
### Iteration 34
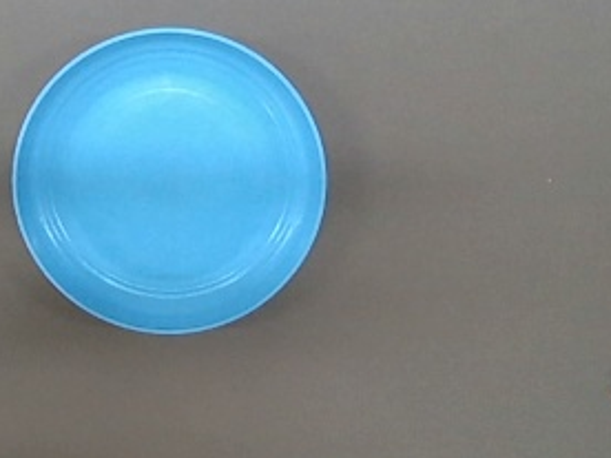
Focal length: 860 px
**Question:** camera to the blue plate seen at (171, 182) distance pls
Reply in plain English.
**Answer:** Estimated at 55.5 cm.

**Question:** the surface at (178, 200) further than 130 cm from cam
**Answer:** No

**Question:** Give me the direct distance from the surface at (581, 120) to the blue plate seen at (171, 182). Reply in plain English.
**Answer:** I'd say 27.4 cm.


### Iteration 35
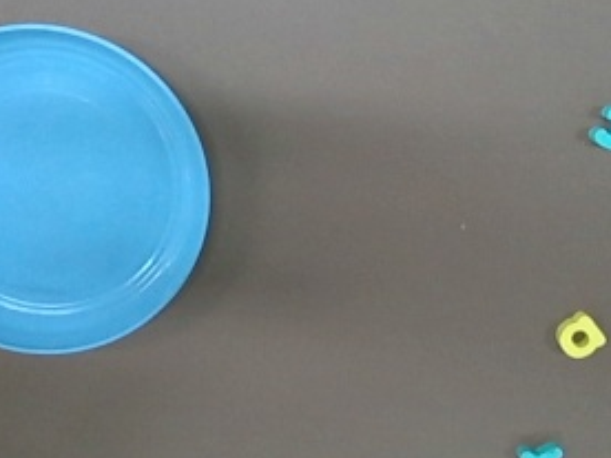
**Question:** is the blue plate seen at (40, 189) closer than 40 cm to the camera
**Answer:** No

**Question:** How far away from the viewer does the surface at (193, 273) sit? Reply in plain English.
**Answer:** It's roughly 53.1 cm from the lens.

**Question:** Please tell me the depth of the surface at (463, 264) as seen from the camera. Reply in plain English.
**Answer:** It's 55.3 cm away.

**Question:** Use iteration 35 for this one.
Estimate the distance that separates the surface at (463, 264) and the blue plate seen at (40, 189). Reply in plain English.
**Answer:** Approximately 26.3 cm.


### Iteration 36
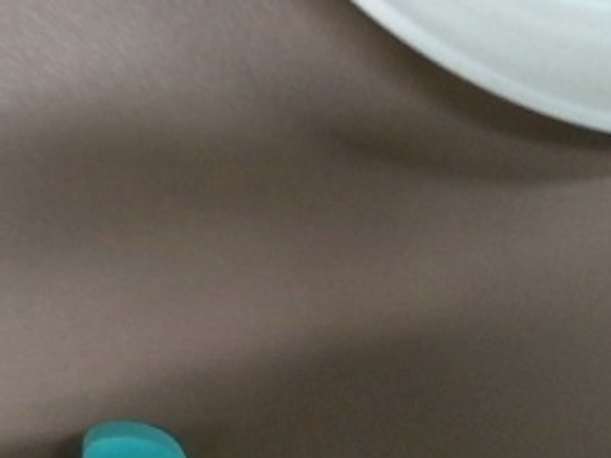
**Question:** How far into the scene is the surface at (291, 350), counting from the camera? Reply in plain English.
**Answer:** Somewhere near 17.4 cm.

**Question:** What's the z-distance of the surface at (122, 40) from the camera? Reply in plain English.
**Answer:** Roughly 15.8 cm from the viewpoint.

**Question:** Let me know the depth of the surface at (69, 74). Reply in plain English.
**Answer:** Around 15.7 cm.


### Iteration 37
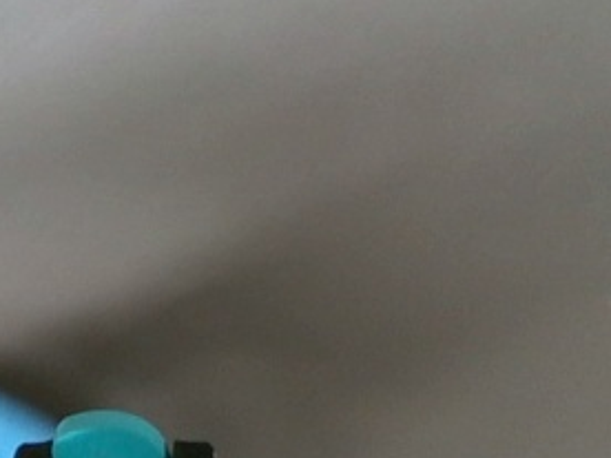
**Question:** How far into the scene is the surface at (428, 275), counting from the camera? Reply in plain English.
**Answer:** Close to 27.0 cm.

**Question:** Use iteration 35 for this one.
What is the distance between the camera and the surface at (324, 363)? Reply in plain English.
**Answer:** That's 56.1 cm.

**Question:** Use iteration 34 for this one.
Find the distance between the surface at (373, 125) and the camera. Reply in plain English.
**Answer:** Close to 57.4 cm.

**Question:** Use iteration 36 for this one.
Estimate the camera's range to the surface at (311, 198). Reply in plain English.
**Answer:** About 17.0 cm from the camera.

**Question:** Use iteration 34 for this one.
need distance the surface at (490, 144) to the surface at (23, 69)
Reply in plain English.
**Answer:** Somewhere around 31.0 cm.

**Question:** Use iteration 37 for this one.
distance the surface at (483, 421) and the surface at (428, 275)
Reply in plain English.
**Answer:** ~5.2 cm

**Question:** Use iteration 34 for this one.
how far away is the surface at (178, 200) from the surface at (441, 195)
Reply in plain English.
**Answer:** Somewhere around 17.6 cm.

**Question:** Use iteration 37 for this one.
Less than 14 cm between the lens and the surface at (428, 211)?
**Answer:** No

